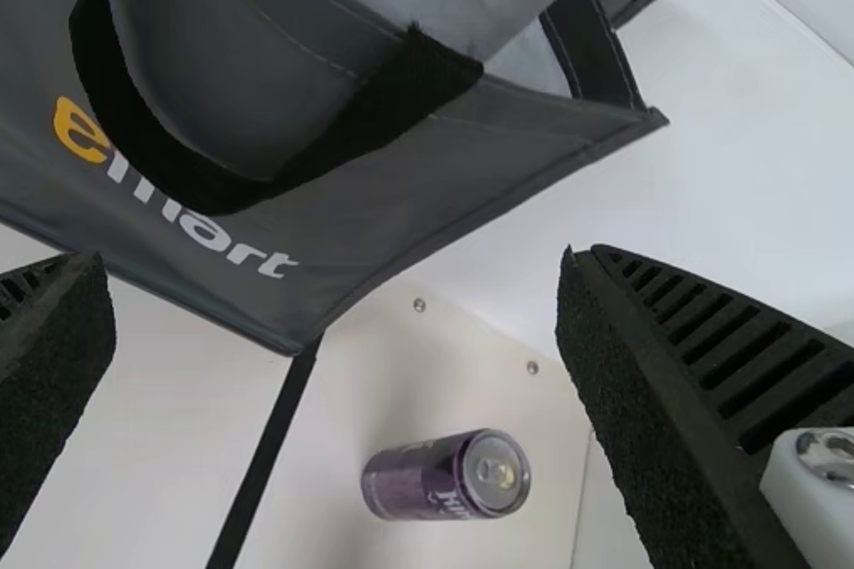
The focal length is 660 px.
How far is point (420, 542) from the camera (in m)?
0.549
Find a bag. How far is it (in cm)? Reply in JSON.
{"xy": [247, 42], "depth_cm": 22.8}
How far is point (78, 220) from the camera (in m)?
0.465
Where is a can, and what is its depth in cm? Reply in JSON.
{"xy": [445, 477], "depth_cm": 44.0}
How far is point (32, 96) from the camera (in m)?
0.338
